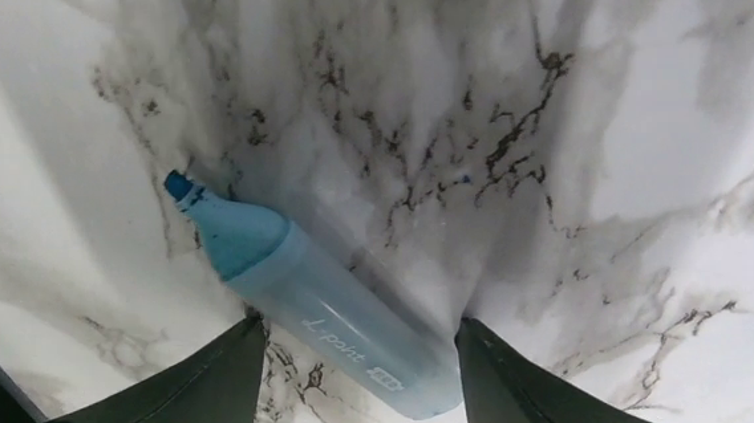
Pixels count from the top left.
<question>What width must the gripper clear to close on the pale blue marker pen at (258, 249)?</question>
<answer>21mm</answer>
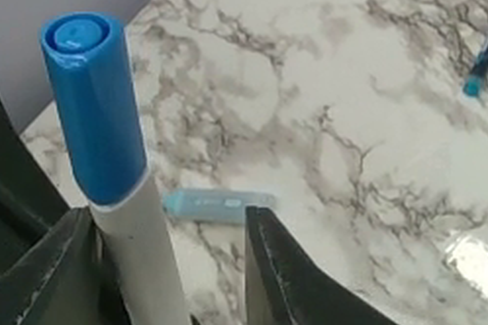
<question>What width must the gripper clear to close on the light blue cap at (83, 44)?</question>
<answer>12mm</answer>
